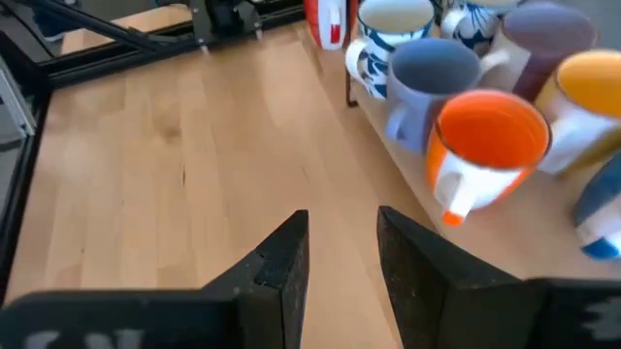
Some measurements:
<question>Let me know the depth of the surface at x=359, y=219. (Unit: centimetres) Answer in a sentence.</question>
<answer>I'd say 38.7 cm.</answer>
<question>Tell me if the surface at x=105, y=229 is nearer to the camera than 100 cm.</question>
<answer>Yep</answer>
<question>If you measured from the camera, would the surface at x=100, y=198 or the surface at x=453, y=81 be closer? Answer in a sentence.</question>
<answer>The surface at x=453, y=81 is closest.</answer>
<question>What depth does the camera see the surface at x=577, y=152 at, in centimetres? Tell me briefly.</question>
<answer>29.0 cm or so.</answer>
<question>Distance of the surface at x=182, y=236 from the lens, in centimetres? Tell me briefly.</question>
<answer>Roughly 40.0 cm.</answer>
